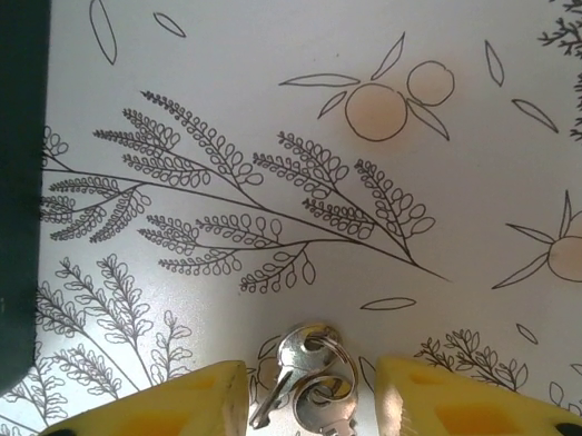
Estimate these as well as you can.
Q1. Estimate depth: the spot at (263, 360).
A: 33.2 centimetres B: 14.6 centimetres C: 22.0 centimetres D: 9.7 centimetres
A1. D

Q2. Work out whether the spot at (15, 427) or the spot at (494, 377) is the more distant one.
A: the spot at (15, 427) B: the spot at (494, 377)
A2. A

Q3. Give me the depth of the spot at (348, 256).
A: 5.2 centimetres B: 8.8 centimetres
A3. B

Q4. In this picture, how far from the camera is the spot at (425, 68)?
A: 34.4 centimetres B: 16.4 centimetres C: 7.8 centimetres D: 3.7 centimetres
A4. C

